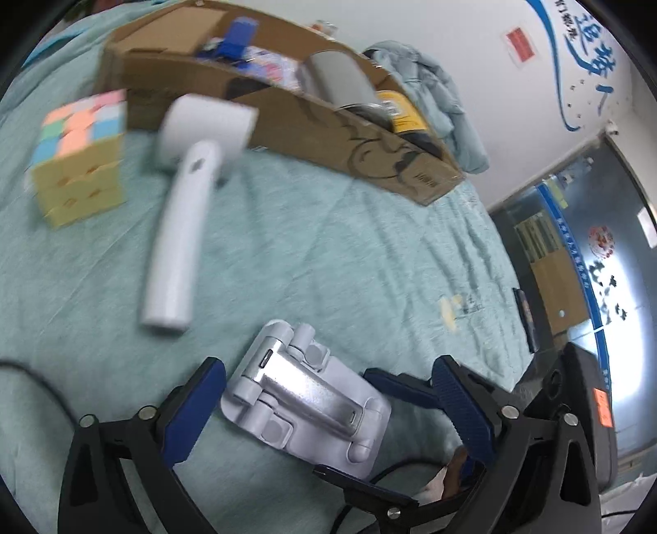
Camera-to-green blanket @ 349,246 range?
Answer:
about 22.1 centimetres
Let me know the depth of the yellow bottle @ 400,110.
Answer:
about 25.1 centimetres
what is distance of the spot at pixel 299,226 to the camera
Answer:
about 19.9 centimetres
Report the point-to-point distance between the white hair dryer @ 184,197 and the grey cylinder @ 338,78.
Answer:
about 22.0 centimetres
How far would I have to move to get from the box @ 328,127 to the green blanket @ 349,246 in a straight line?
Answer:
about 11.4 centimetres
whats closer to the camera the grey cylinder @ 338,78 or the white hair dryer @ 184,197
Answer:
the white hair dryer
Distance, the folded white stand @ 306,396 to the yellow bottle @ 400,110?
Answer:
about 32.0 centimetres
